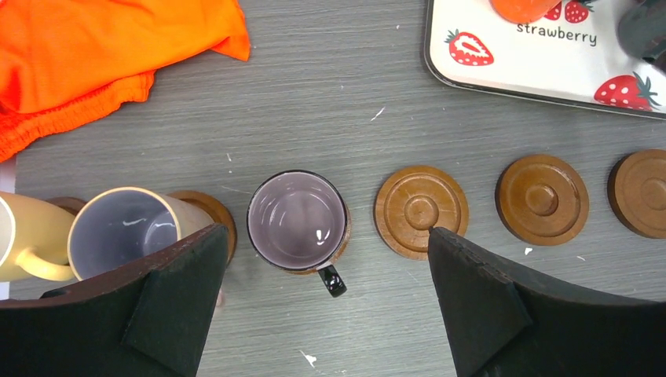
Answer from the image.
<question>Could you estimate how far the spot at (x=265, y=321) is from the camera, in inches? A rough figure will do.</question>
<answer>It's about 15 inches away.</answer>
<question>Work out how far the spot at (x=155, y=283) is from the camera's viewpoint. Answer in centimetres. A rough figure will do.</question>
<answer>It's 9 centimetres away.</answer>
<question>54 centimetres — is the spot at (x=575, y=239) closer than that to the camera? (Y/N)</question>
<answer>Y</answer>
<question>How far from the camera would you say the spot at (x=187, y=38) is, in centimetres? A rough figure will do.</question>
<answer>About 39 centimetres from the camera.</answer>
